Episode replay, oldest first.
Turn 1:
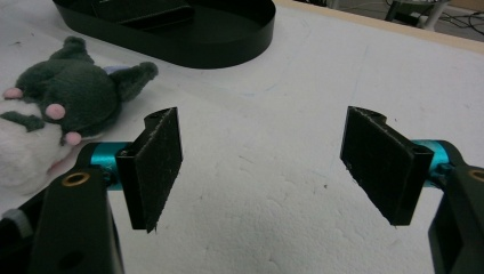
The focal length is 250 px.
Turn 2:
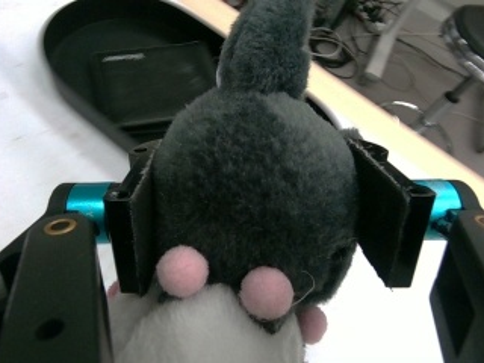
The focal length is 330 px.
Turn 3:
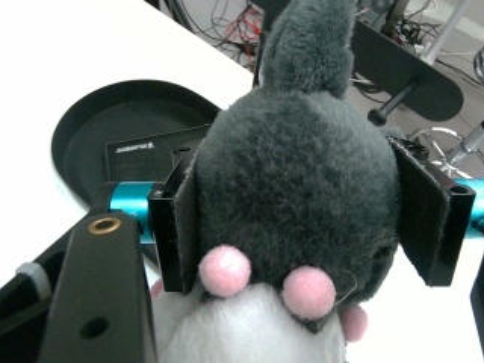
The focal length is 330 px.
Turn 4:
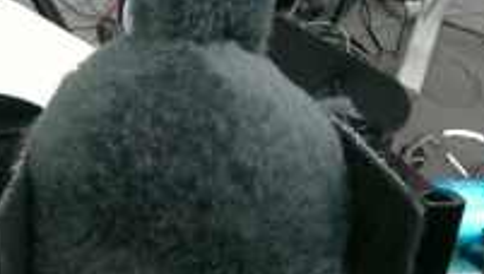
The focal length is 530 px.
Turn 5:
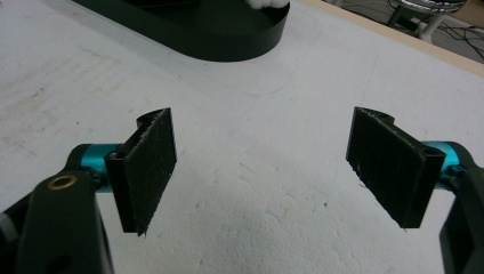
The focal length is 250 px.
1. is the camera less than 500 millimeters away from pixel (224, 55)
yep
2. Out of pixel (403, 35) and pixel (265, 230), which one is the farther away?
pixel (403, 35)
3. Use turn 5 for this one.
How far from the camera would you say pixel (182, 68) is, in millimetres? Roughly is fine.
230
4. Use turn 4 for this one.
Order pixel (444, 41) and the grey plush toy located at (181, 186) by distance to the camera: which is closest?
grey plush toy located at (181, 186)
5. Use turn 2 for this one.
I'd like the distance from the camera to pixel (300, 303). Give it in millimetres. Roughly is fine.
87
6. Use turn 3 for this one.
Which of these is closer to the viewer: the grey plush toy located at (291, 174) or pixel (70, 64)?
grey plush toy located at (291, 174)
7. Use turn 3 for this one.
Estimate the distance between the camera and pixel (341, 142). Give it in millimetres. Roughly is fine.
77
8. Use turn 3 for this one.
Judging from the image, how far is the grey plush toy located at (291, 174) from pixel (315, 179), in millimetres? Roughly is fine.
6
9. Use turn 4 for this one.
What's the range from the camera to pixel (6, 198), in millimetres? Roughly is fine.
72
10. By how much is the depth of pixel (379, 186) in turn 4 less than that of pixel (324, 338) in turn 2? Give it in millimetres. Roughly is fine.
139
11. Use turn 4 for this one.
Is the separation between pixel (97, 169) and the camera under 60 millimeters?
nope
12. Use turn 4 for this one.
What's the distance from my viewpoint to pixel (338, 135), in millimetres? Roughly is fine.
103
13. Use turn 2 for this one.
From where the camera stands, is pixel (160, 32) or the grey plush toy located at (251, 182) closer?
grey plush toy located at (251, 182)
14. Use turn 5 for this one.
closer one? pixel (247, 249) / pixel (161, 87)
pixel (247, 249)
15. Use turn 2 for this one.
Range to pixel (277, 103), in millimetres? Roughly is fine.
83
